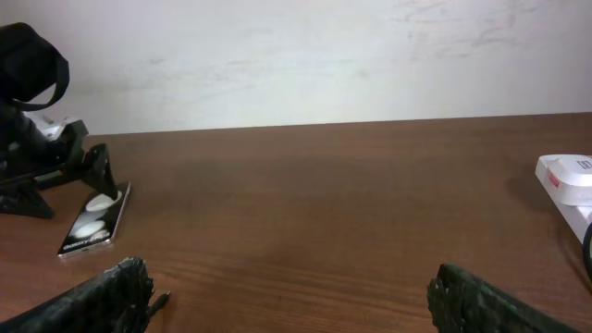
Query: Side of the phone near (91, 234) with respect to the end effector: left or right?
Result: Left.
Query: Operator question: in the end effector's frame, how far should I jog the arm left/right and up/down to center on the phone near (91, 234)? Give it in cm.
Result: Left 28.7 cm; down 19.2 cm.
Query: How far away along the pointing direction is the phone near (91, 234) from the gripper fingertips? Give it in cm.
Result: 26.8 cm.
